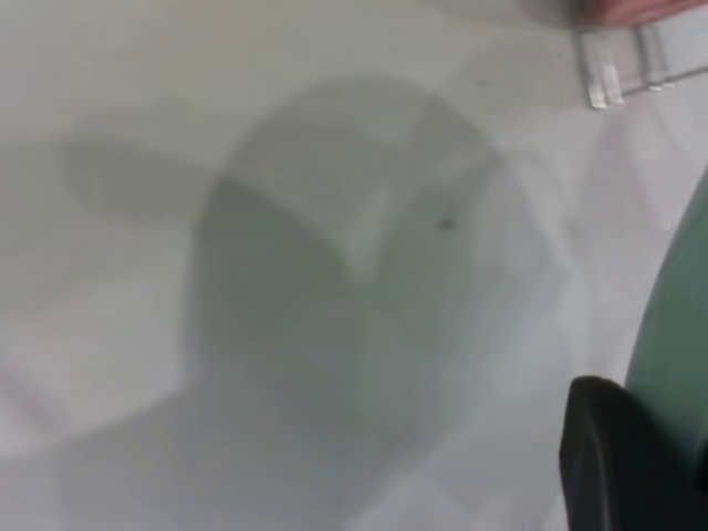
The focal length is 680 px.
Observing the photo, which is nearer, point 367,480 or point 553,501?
point 367,480

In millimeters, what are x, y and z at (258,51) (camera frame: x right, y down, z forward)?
(-29, -62, 190)

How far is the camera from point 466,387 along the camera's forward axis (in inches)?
9.71

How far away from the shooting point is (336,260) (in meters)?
0.206

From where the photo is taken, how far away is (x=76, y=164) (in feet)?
0.495

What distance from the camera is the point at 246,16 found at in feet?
0.617

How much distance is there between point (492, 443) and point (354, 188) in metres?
0.113

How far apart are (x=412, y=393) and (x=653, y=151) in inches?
9.84

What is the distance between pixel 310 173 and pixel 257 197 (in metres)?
0.022

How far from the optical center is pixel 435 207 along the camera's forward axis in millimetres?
242

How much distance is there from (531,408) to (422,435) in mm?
70

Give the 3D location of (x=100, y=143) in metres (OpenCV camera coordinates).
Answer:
(-0.059, -0.030, 0.155)

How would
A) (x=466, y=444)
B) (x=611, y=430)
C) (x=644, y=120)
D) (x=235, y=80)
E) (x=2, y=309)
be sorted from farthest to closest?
(x=644, y=120) > (x=466, y=444) > (x=235, y=80) > (x=2, y=309) > (x=611, y=430)

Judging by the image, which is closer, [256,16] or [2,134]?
[2,134]

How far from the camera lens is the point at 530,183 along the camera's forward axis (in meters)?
0.290

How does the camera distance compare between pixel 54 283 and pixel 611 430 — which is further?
pixel 54 283

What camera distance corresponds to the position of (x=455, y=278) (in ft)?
0.811

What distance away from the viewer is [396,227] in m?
0.226

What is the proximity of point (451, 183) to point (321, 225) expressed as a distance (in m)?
0.069

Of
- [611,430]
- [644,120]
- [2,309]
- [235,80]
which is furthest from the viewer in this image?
[644,120]

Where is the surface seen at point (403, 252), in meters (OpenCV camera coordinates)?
(0.014, -0.007, 0.228)

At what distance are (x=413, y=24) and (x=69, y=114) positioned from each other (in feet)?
0.438

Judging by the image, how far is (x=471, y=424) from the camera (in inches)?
9.75
